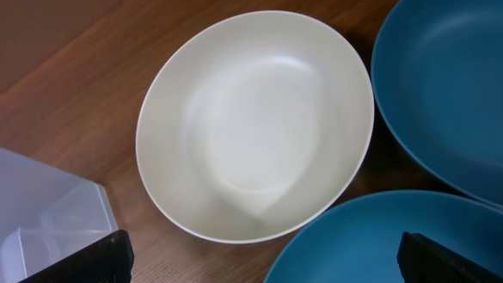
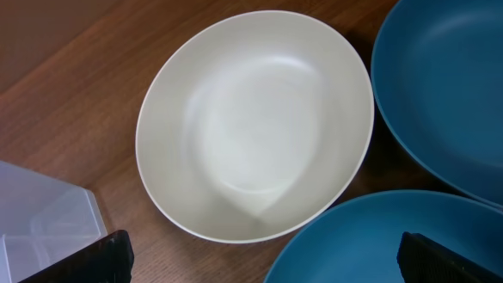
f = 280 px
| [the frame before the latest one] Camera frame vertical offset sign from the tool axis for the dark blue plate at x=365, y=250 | down |
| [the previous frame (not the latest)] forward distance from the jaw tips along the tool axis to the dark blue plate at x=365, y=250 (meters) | 0.083 |
